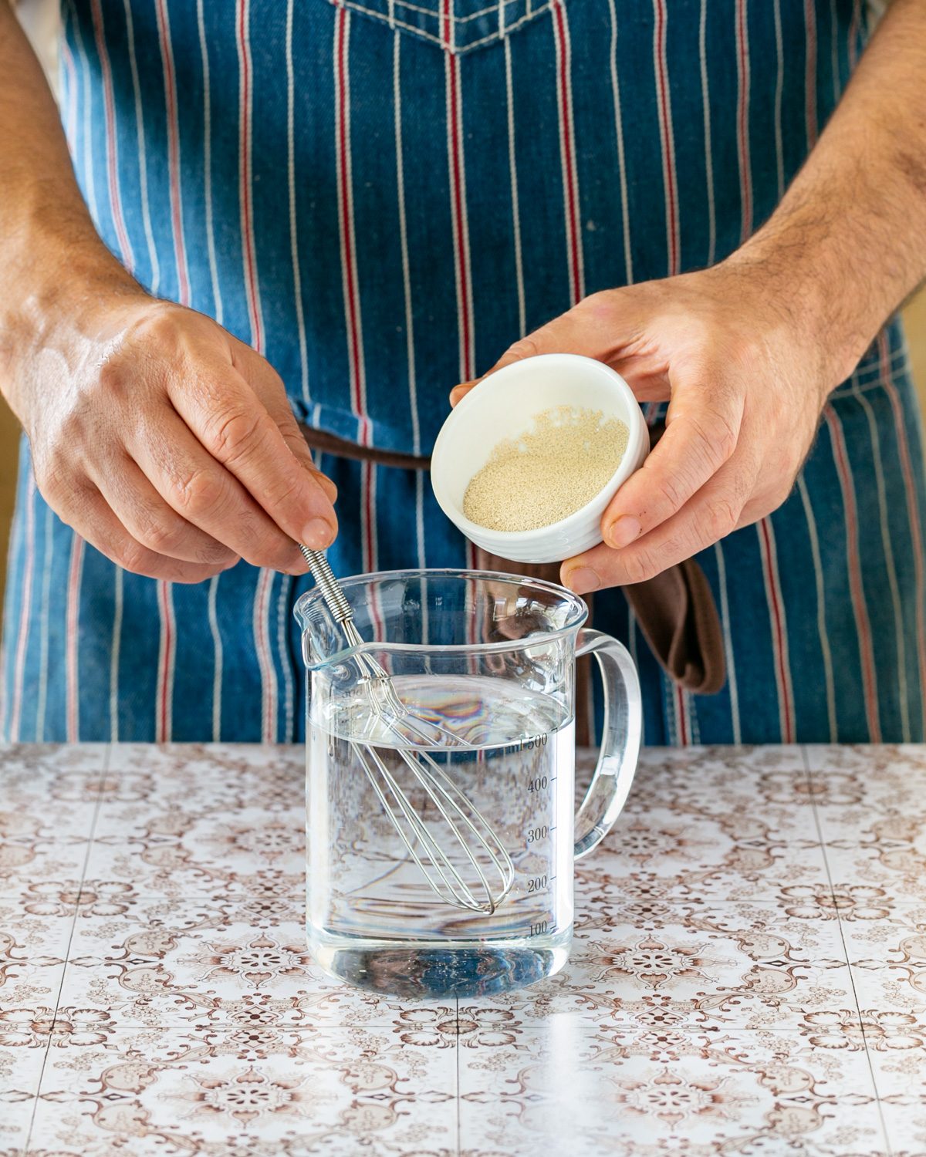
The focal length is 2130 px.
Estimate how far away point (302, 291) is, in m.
0.919
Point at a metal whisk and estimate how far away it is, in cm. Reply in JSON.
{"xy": [424, 777], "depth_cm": 69.3}
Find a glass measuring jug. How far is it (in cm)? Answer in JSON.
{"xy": [474, 740], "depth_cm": 68.8}
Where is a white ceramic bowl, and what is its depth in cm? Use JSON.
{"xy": [509, 421], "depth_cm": 76.4}
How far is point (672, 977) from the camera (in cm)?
71.8
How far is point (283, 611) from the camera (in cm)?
95.5
